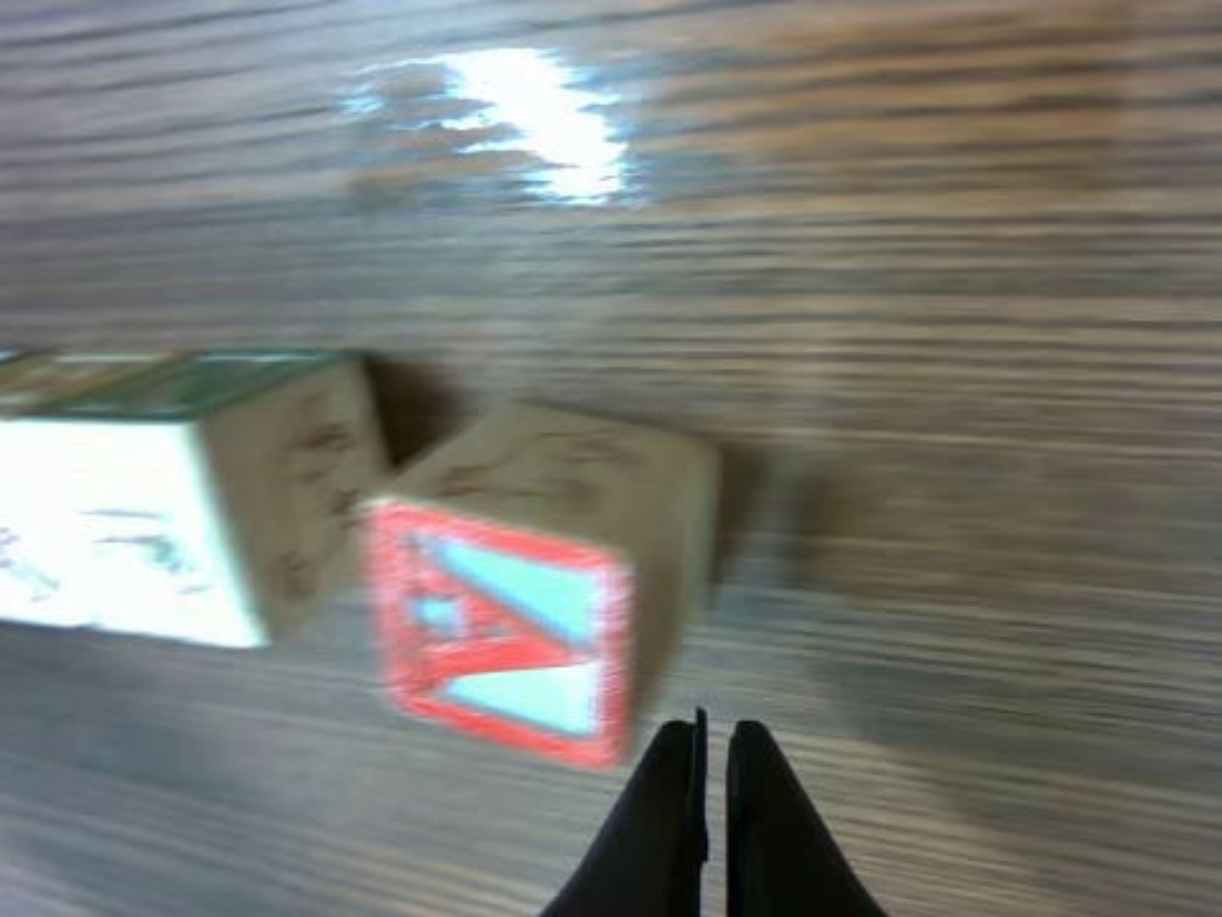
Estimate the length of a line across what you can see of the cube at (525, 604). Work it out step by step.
True size ≈ 4.1 cm
Opposite edges: (500, 739), (563, 411)
Apparent size = sqrt((563 - 500)^2 + (739 - 411)^2) = 334 px
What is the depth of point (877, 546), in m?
0.105
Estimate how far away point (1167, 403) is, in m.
0.089
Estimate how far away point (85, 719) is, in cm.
17.4
